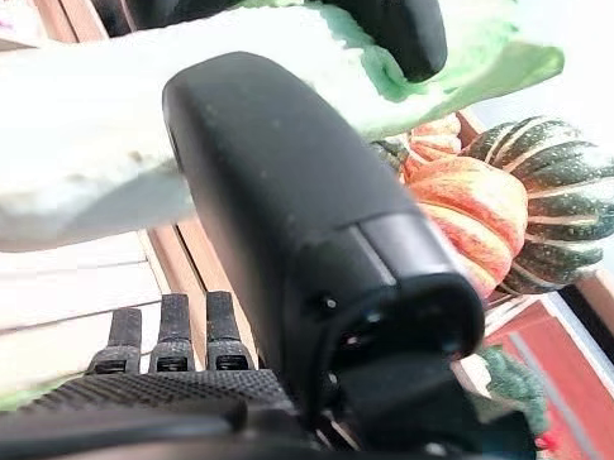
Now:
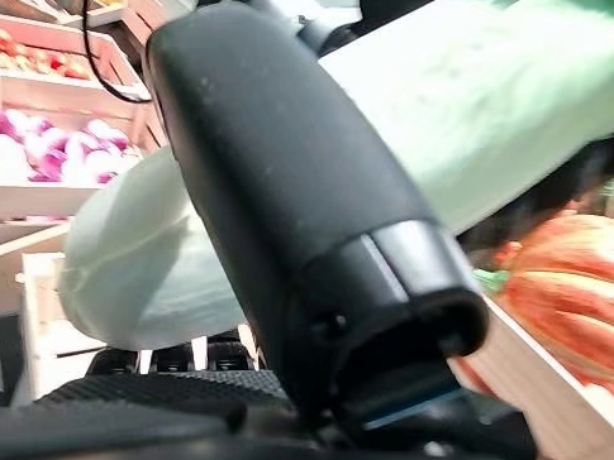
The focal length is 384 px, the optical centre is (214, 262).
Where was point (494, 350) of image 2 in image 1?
hidden
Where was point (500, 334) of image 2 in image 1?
hidden
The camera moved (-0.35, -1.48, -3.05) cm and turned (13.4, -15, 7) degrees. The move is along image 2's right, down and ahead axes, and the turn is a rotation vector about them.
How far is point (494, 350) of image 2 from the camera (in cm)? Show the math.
In image 1: hidden, so can't triangulate
Estimated depth ~ 37.2 cm
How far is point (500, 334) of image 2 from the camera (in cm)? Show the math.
In image 1: hidden, so can't triangulate
Estimated depth ~ 36.6 cm
